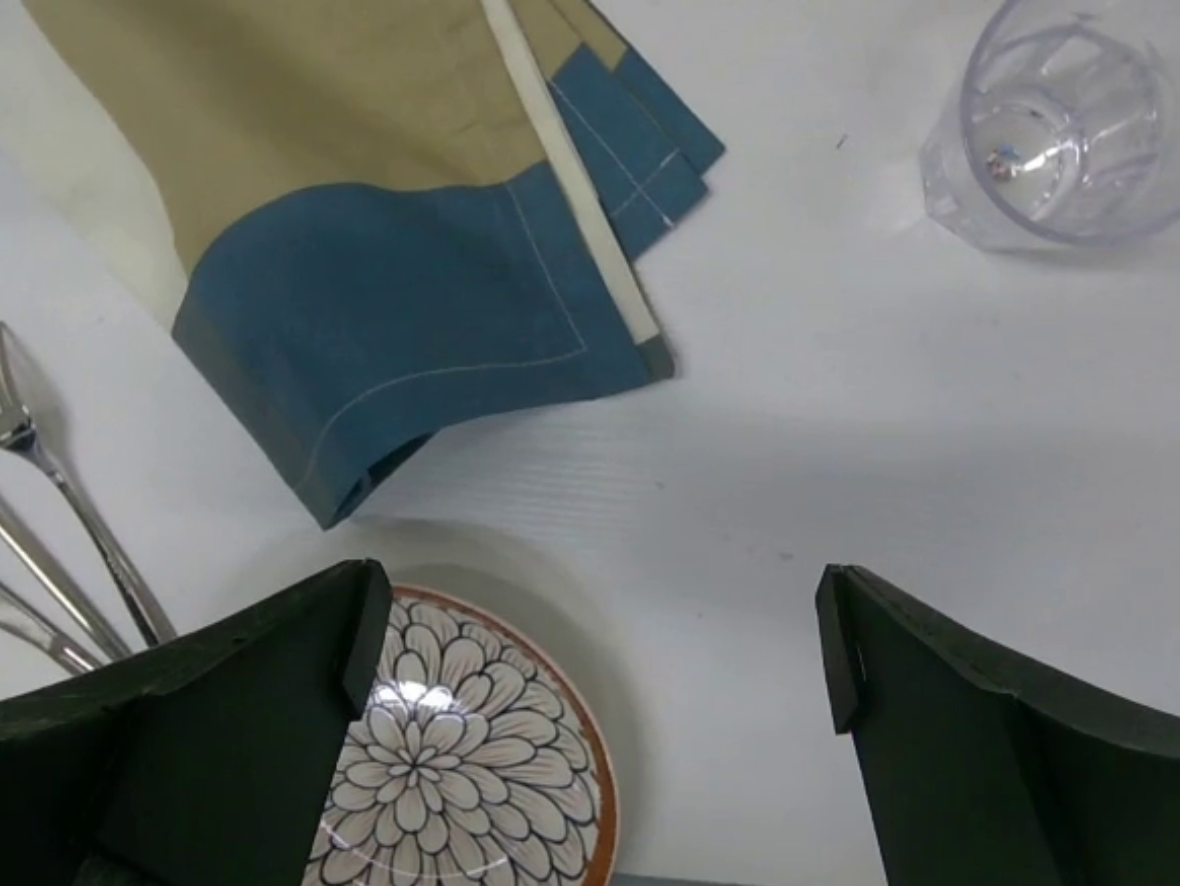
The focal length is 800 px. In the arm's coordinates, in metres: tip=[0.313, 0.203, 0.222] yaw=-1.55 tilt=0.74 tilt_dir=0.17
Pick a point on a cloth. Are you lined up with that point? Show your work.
Cloth: pixel (339, 191)
Going straight down, the gripper lands at: (683, 458)
Gap right in the image ≈ -0.127 m
Gap up in the image ≈ 0.106 m
Image right, in the arm's axes = (cos(yaw), sin(yaw)) = (cos(-1.55), sin(-1.55)) = (0.021, -1.000)
Image up, in the arm's axes = (-sin(yaw), cos(yaw)) = (1.000, 0.021)
Move = gap right · image right + gap up · image up = -0.127 · (0.021, -1.000) + 0.106 · (1.000, 0.021) = (0.103, 0.129) m
Target = tip + move = (0.313, 0.203) + (0.103, 0.129) = (0.416, 0.332) m
Distance to move = √(0.103² + 0.129²) = 0.165 m
Lined up (within 0.02 m)? 0.165 ≥ 0.02, so no
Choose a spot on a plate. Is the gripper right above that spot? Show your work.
Plate: pixel (465, 840)
Going straight down, the gripper lands at: (683, 458)
Gap right in the image ≈ -0.104 m
Gap up in the image ≈ -0.188 m
Image right, in the arm's axes = (cos(yaw), sin(yaw)) = (cos(-1.55), sin(-1.55)) = (0.021, -1.000)
Image up, in the arm's axes = (-sin(yaw), cos(yaw)) = (1.000, 0.021)
Move = gap right · image right + gap up · image up = -0.104 · (0.021, -1.000) + (-0.188) · (1.000, 0.021) = (-0.190, 0.100) m
Target = tip + move = (0.313, 0.203) + (-0.190, 0.100) = (0.123, 0.303) m
Distance to move = √((-0.190)² + 0.100²) = 0.215 m
Lined up (within 0.02 m)? 0.215 ≥ 0.02, so no
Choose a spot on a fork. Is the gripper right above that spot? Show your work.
Fork: pixel (1, 414)
Going straight down, the gripper lands at: (683, 458)
Gap right in the image ≈ -0.327 m
Gap up in the image ≈ 0.018 m
Image right, in the arm's axes = (cos(yaw), sin(yaw)) = (cos(-1.55), sin(-1.55)) = (0.021, -1.000)
Image up, in the arm's axes = (-sin(yaw), cos(yaw)) = (1.000, 0.021)
Move = gap right · image right + gap up · image up = -0.327 · (0.021, -1.000) + 0.018 · (1.000, 0.021) = (0.011, 0.327) m
Target = tip + move = (0.313, 0.203) + (0.011, 0.327) = (0.324, 0.530) m
Distance to move = √(0.011² + 0.327²) = 0.327 m
Lined up (within 0.02 m)? 0.327 ≥ 0.02, so no
